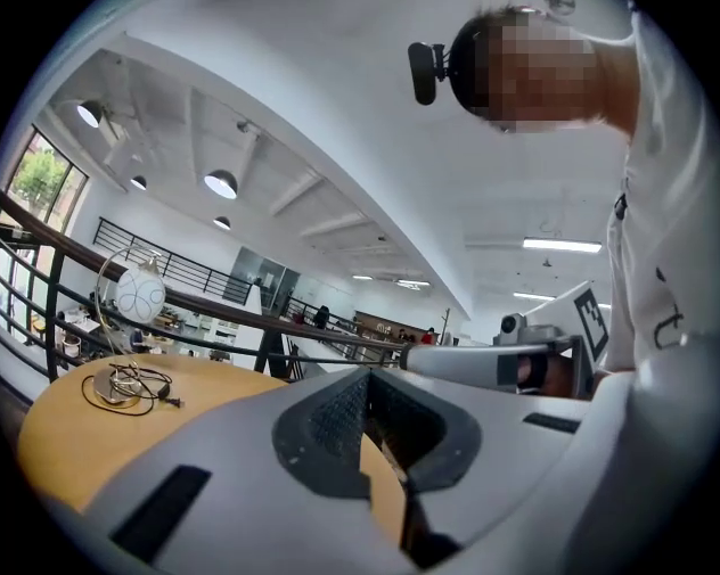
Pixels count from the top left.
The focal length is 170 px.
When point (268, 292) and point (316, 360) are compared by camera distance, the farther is point (268, 292).
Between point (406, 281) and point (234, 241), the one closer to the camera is point (234, 241).
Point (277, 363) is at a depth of four hundred two centimetres.
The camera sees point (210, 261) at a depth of four hundred seventeen centimetres.
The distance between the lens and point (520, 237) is two hundred fifty-nine centimetres.
